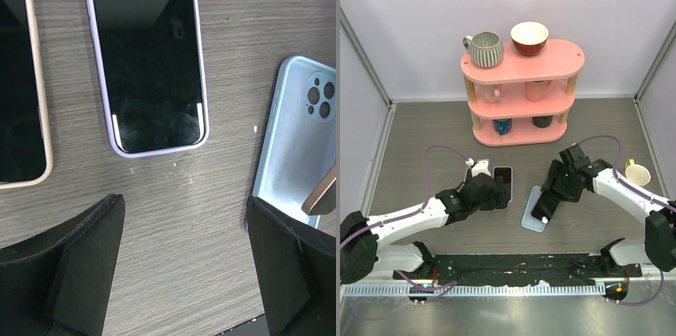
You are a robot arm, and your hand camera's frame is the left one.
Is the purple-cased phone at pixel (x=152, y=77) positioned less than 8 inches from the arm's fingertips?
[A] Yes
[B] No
A
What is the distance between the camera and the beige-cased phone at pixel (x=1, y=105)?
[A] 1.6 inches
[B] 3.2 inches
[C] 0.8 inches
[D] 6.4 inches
D
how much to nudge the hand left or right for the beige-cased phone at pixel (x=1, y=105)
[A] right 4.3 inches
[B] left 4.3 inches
B
